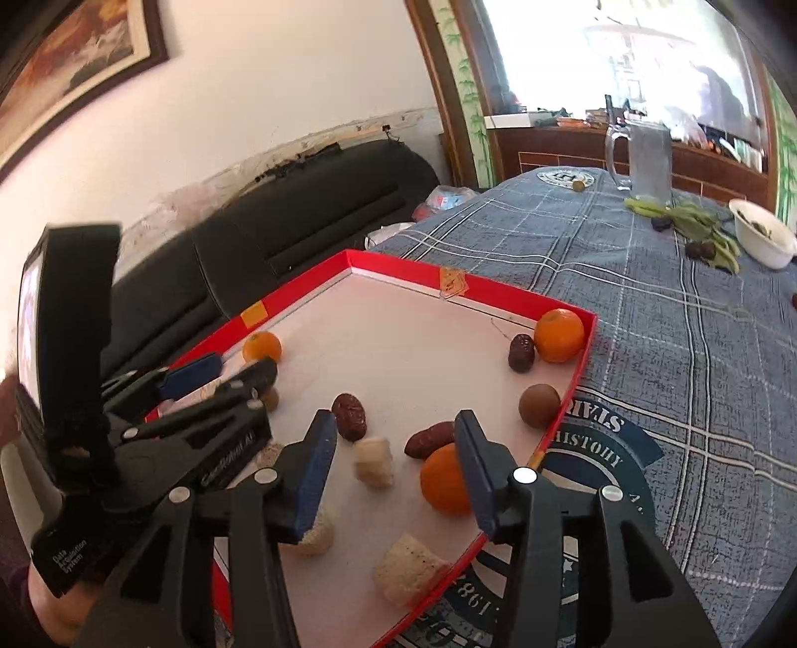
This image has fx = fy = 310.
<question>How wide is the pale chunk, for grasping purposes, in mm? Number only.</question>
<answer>19</answer>
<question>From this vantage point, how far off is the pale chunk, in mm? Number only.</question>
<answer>133</answer>
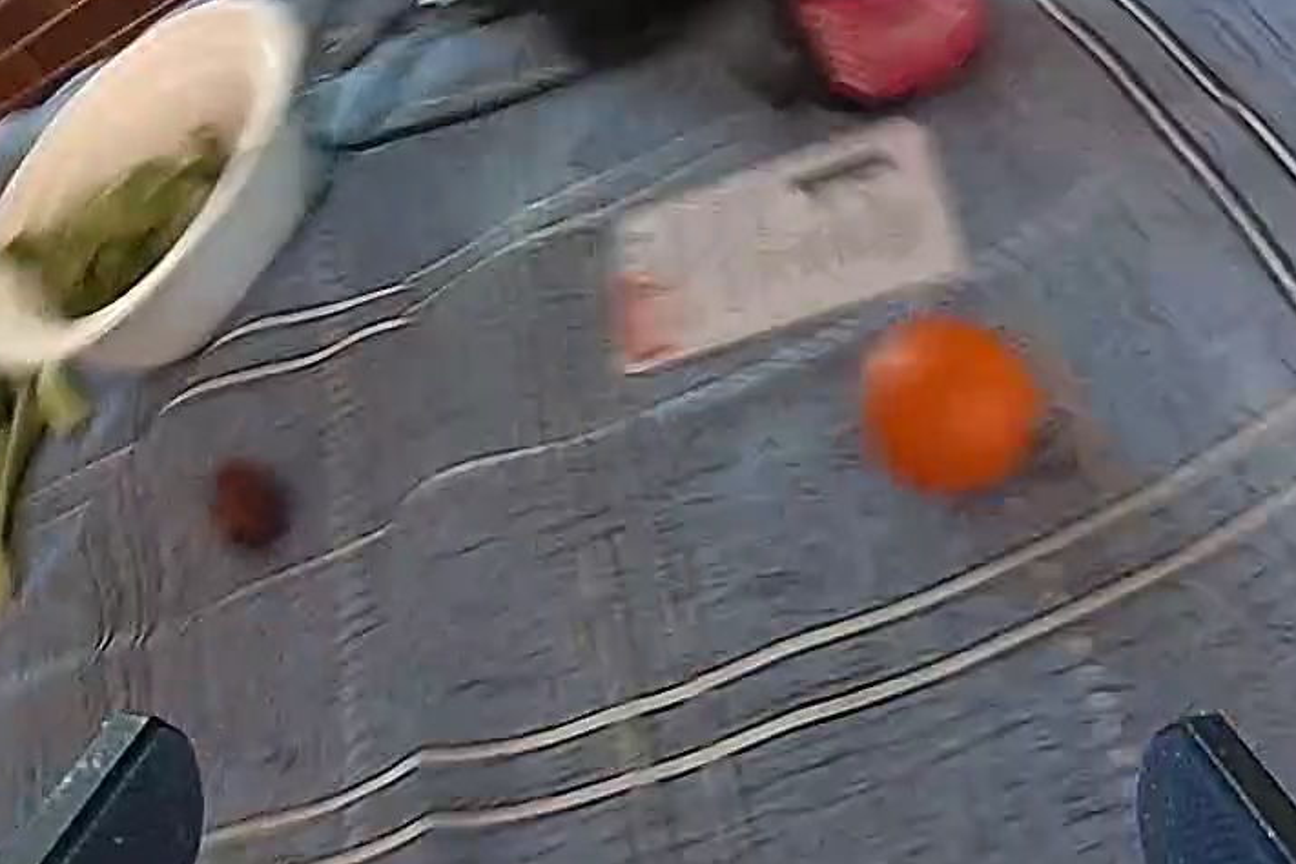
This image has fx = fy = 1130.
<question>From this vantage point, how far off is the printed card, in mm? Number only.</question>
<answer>269</answer>
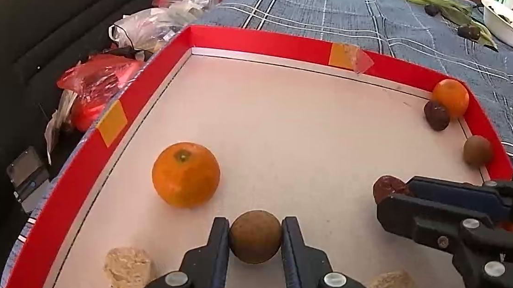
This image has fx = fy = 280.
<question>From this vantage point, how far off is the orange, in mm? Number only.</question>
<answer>122</answer>
